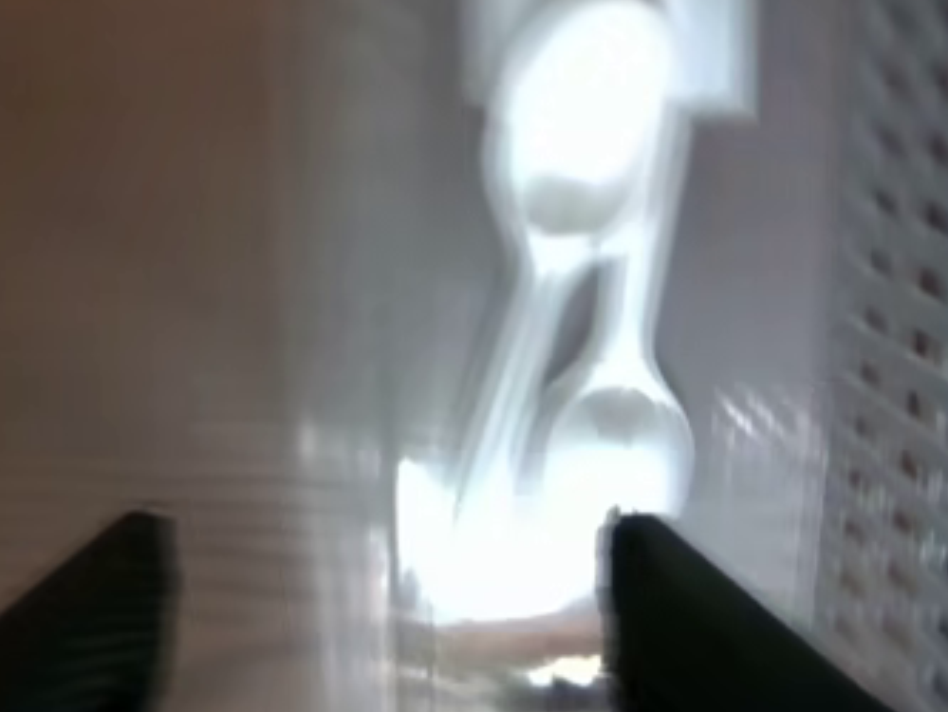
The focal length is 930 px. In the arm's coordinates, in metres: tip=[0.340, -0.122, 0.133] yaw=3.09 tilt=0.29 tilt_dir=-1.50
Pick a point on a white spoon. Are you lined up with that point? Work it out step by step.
White spoon: at (582, 89)
Spot straight below the gripper: (392, 272)
Gap right in the image ≈ 0.046 m
Gap up in the image ≈ 0.046 m
Image right, in the arm's axes = (cos(yaw), sin(yaw)) = (cos(3.09), sin(3.09)) = (-0.999, 0.052)
Image up, in the arm's axes = (-sin(yaw), cos(yaw)) = (-0.052, -0.999)
Move = gap right * image right + gap up * image up = 0.046 * (-0.999, 0.052) + 0.046 * (-0.052, -0.999) = (-0.048, -0.044) m
New position = tip + move = (0.340, -0.122) + (-0.048, -0.044) = (0.292, -0.166) m
Distance to move = sqrt((-0.048)^2 + (-0.044)^2) = 0.065 m
Lined up (within 0.02 m)? 0.065 >= 0.02, so no
